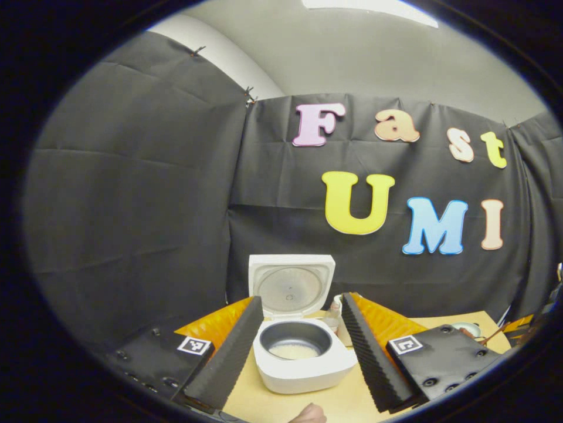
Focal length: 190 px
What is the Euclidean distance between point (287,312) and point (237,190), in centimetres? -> About 84.7 centimetres.
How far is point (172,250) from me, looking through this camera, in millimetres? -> About 746 millimetres.
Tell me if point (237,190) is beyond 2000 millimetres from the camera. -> No.
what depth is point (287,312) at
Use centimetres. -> About 54.5 centimetres.
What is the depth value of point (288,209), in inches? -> About 38.7 inches.
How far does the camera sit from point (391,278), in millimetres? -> About 753 millimetres.
